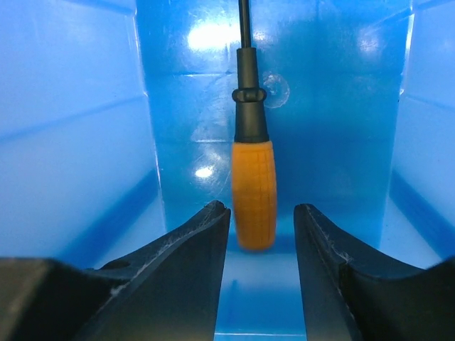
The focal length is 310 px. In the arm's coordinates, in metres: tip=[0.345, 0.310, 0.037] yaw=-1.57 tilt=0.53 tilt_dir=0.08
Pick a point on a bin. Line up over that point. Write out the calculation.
Bin: pixel (418, 104)
Spot straight below the gripper: (260, 207)
Gap right in the image ≈ 0.071 m
Gap up in the image ≈ 0.049 m
Image right, in the arm's axes = (cos(yaw), sin(yaw)) = (cos(-1.57), sin(-1.57)) = (0.001, -1.000)
Image up, in the arm's axes = (-sin(yaw), cos(yaw)) = (1.000, 0.001)
Move = gap right · image right + gap up · image up = 0.071 · (0.001, -1.000) + 0.049 · (1.000, 0.001) = (0.049, -0.071) m
Target = tip + move = (0.345, 0.310) + (0.049, -0.071) = (0.394, 0.239) m
Distance to move = √(0.049² + (-0.071)²) = 0.086 m
Lined up to begin with (within 0.02 m)? 0.086 ≥ 0.02, so no
